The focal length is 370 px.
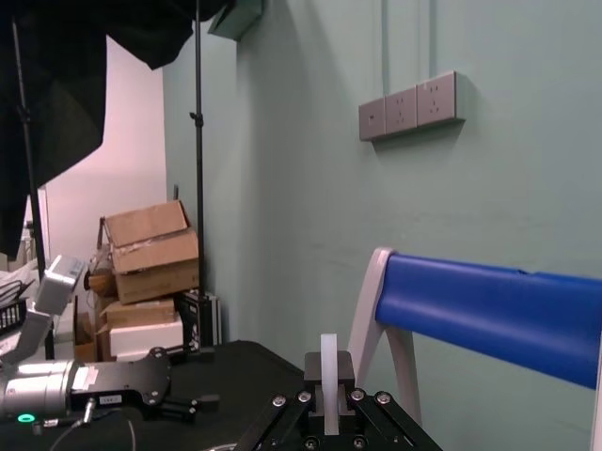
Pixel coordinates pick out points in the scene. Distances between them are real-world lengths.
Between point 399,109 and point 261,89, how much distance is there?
2.404 feet

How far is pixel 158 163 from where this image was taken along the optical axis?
251.7 cm

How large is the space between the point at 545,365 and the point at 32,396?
1.474 feet

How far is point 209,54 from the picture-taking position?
1784 millimetres

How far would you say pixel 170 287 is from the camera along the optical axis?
1.83m

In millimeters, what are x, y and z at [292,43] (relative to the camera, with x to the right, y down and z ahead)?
(-41, -606, 1187)

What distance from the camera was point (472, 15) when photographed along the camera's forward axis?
68.4cm

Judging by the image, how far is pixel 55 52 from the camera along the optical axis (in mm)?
1103

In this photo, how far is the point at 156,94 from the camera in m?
2.48

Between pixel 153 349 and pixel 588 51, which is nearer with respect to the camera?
pixel 153 349

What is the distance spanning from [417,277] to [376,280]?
4.2 cm

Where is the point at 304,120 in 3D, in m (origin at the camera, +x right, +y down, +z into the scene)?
(-0.001, -0.346, 1.154)

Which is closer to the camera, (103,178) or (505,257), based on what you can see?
(505,257)

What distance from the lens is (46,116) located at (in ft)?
3.63

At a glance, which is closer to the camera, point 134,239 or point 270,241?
point 270,241

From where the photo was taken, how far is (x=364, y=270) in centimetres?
96.4

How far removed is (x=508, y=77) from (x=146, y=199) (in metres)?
2.35

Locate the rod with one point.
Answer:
[328,377]
